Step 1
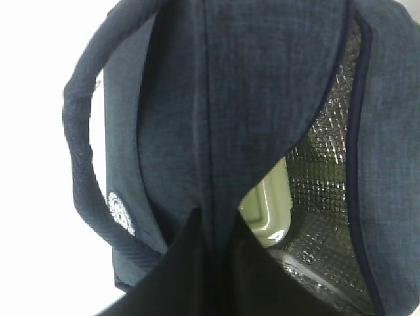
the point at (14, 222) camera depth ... 24.9 centimetres
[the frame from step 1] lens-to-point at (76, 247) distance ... 25.3 centimetres
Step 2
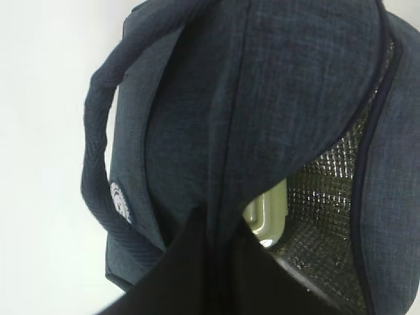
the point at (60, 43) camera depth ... 24.3 centimetres
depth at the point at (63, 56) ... 24.3 centimetres
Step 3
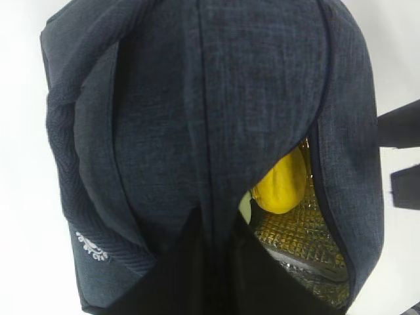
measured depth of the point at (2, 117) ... 23.1 centimetres
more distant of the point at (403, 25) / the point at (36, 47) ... The point at (403, 25)
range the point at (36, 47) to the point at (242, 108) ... 20.6 centimetres
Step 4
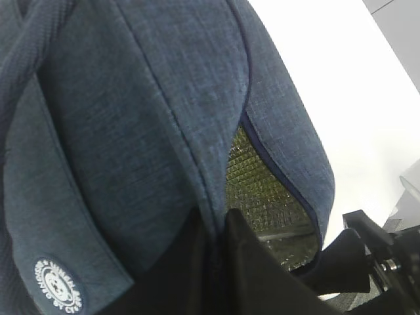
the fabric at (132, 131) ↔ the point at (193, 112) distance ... 2.4 centimetres
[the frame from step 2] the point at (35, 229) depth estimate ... 24.8 centimetres
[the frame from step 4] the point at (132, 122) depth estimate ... 11.0 centimetres
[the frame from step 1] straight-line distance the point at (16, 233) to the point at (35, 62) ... 13.1 centimetres
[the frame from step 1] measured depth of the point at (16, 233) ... 25.0 centimetres
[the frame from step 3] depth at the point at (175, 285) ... 7.1 centimetres
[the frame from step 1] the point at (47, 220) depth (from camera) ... 25.1 centimetres
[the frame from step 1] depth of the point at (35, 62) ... 24.3 centimetres
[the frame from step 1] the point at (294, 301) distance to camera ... 6.4 centimetres
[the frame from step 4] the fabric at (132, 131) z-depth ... 11.1 centimetres
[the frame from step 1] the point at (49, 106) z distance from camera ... 24.5 centimetres
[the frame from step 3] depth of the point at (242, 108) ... 9.3 centimetres
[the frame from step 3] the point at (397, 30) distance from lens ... 28.2 centimetres
